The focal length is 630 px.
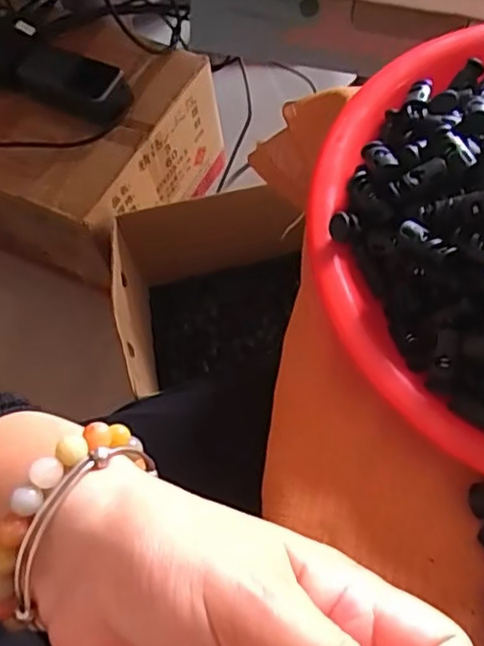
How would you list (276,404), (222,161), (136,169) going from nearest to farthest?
(276,404)
(136,169)
(222,161)

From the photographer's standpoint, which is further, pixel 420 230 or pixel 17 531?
pixel 420 230

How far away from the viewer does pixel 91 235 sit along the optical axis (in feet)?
2.416

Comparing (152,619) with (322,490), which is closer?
(152,619)

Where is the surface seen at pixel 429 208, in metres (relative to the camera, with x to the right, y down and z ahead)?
(0.085, -0.051, 0.278)

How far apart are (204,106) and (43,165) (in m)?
0.225

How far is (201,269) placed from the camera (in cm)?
84.4

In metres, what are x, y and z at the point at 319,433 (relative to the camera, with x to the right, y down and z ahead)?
(0.035, 0.049, 0.280)

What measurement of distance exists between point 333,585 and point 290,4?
1.564 ft

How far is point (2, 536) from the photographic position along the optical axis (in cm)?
20.2

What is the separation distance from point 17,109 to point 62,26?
0.159m

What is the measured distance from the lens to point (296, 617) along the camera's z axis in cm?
16.5

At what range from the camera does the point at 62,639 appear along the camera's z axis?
19.3cm

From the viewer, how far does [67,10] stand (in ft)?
2.802

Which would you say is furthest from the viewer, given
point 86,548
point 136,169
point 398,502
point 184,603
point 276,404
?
point 136,169

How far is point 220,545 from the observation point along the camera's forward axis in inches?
7.01

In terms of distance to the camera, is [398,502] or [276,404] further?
[276,404]

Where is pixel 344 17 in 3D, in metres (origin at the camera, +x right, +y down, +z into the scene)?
(0.083, -0.245, 0.500)

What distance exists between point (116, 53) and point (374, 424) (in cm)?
70.0

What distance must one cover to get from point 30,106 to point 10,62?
5.9 centimetres

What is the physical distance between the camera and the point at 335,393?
284 millimetres

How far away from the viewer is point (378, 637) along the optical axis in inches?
7.00

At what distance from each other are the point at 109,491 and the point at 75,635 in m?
0.041
